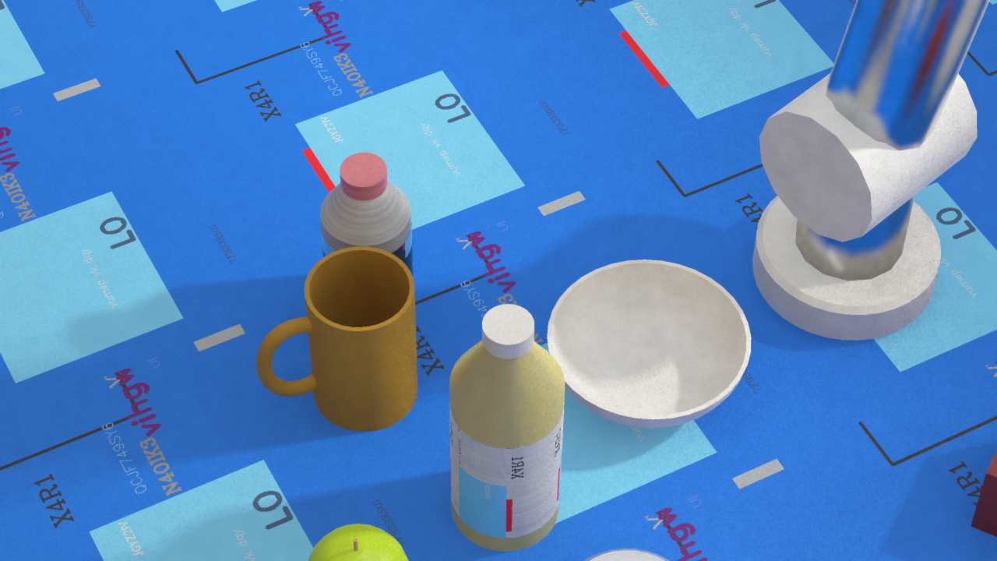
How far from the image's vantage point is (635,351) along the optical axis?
1557 millimetres

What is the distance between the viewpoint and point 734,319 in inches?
60.55

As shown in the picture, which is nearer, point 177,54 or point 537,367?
point 537,367

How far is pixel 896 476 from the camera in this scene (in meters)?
1.50

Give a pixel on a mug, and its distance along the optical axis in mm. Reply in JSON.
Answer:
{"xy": [354, 359], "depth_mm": 1460}

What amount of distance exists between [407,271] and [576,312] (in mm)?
139

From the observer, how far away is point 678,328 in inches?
61.61

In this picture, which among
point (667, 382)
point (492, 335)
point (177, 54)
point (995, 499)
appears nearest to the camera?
point (492, 335)

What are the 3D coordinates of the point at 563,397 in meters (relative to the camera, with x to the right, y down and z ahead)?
(0.038, 0.069, 1.382)

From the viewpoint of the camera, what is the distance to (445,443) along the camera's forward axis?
4.962 ft

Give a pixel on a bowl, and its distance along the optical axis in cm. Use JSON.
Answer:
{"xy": [649, 343], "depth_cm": 156.2}

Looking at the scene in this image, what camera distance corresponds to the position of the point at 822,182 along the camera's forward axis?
147.7 cm

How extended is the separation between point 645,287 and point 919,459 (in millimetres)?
214

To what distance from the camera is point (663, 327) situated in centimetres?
156.7

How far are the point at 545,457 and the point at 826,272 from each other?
10.72 inches

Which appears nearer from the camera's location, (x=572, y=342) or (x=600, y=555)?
(x=600, y=555)

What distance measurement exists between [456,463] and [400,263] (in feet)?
0.45

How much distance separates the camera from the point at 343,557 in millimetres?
1388

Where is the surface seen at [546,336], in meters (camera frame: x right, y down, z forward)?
(0.032, 0.037, 1.570)
